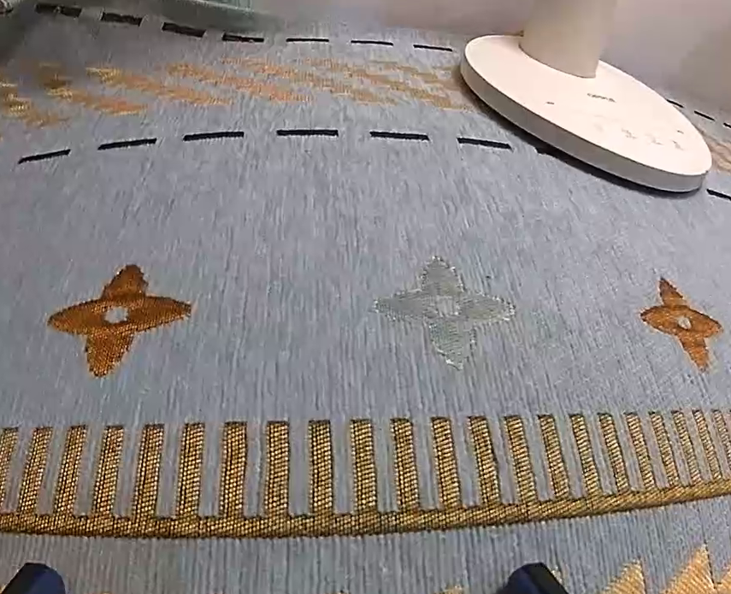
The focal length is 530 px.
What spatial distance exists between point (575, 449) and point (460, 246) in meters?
0.08

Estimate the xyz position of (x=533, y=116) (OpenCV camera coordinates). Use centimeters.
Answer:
(8.2, -9.0, 23.6)

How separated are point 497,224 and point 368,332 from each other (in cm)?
7.6

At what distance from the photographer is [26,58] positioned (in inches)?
8.89

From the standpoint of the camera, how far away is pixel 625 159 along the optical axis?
0.23 metres

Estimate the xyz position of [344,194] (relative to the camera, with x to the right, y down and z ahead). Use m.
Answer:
(-0.007, -0.039, 0.195)

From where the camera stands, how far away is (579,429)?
0.14 metres

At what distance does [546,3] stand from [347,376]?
0.27 meters

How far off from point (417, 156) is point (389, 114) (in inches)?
1.52

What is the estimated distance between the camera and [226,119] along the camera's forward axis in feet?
0.75

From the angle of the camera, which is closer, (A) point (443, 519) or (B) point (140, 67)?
(A) point (443, 519)

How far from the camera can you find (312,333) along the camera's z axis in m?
0.15

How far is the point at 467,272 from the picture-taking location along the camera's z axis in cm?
17.4

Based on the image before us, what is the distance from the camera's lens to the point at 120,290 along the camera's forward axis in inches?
5.97

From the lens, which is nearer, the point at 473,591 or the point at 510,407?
the point at 473,591

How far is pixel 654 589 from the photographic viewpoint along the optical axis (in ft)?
0.35

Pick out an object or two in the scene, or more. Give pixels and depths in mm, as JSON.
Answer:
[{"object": "lamp", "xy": [589, 76], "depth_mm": 291}, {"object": "pale blue woven mat", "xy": [298, 221], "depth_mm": 181}]

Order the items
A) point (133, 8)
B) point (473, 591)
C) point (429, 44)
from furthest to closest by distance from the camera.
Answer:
point (429, 44) > point (133, 8) > point (473, 591)
